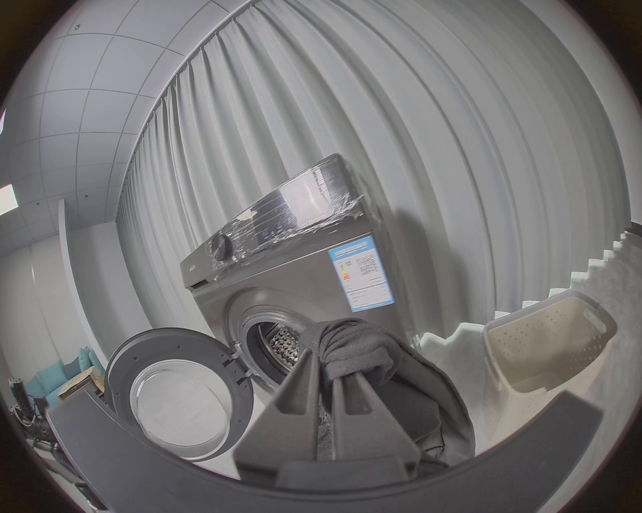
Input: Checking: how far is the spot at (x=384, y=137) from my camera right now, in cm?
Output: About 61.9 cm.
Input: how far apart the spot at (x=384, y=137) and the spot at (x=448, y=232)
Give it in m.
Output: About 0.511 m.
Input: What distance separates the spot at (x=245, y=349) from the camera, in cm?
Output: About 45.4 cm.
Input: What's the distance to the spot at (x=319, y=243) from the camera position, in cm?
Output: About 26.7 cm.
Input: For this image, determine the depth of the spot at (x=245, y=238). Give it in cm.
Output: About 31.9 cm.
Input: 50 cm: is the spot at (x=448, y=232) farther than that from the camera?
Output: Yes.
